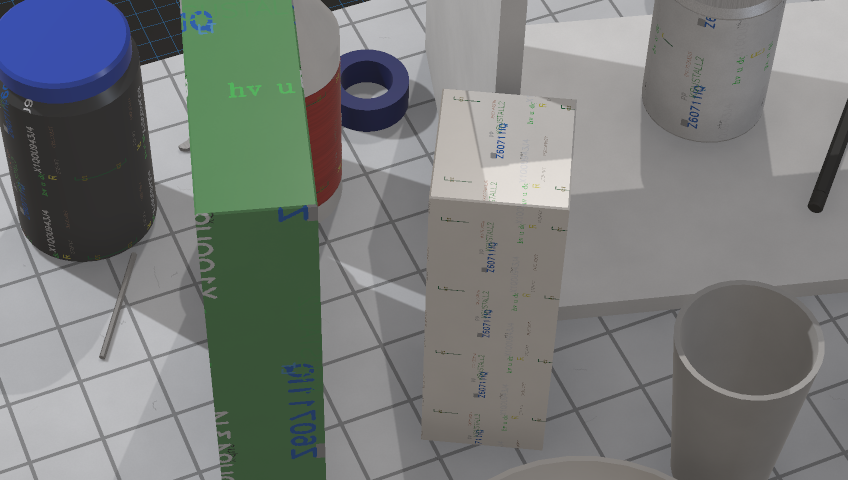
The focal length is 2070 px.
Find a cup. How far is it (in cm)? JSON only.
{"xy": [745, 359], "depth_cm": 107.6}
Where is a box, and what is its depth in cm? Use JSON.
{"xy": [495, 265], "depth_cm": 99.3}
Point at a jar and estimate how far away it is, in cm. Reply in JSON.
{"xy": [75, 128], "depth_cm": 109.5}
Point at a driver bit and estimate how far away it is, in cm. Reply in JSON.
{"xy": [118, 306], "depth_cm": 116.3}
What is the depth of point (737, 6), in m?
1.155
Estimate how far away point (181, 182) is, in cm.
122.7
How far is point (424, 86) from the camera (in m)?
1.281
